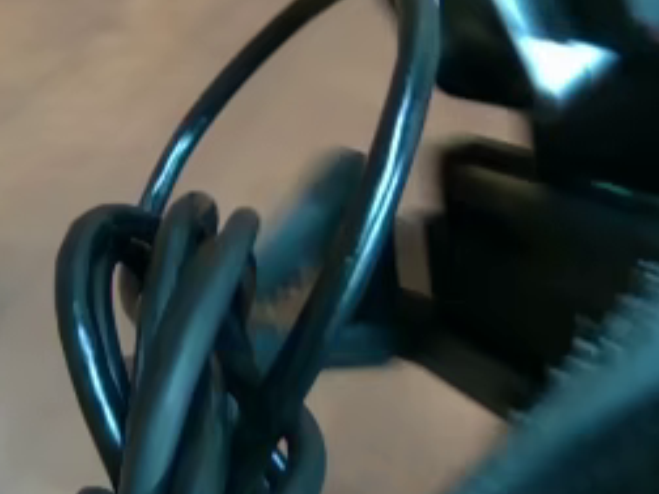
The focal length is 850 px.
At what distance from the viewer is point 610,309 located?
0.192 m

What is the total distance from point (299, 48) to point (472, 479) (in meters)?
0.599

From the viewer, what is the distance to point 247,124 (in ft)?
2.046

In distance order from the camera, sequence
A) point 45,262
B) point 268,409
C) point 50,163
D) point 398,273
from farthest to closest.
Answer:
point 50,163
point 45,262
point 398,273
point 268,409

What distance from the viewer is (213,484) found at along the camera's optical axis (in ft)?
0.298

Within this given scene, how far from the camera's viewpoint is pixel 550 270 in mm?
207

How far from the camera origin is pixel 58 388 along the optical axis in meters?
0.430

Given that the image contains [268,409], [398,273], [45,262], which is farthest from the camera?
[45,262]

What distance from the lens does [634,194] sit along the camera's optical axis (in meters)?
0.202

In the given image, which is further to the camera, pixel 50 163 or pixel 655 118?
pixel 50 163

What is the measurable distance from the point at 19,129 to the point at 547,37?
41.8cm

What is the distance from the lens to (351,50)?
2.436ft

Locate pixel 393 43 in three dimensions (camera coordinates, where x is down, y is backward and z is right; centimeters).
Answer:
(-18.2, -77.6, 5.3)

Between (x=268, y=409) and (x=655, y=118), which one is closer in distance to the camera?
(x=268, y=409)

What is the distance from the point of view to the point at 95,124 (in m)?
0.553

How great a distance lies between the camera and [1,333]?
16.99 inches

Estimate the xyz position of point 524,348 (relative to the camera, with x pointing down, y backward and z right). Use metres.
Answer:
(0.025, -0.223, 0.047)

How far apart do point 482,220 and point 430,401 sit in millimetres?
341

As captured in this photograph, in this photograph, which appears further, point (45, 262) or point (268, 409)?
point (45, 262)

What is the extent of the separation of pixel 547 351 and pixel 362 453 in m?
0.302

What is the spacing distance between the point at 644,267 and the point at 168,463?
0.121 meters

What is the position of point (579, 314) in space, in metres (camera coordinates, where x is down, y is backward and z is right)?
(0.015, -0.202, 0.054)

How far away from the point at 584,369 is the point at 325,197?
103mm
